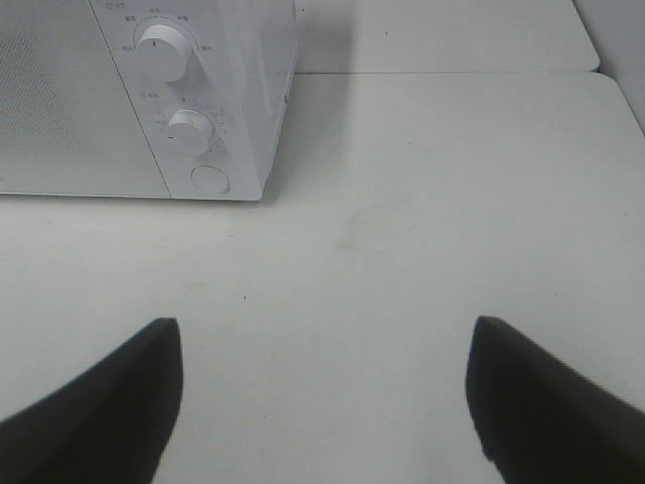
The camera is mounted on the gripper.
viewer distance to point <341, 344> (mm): 409
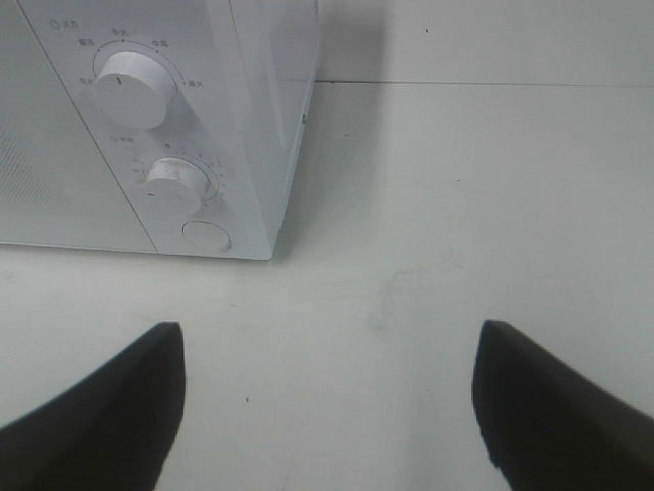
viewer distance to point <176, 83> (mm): 269
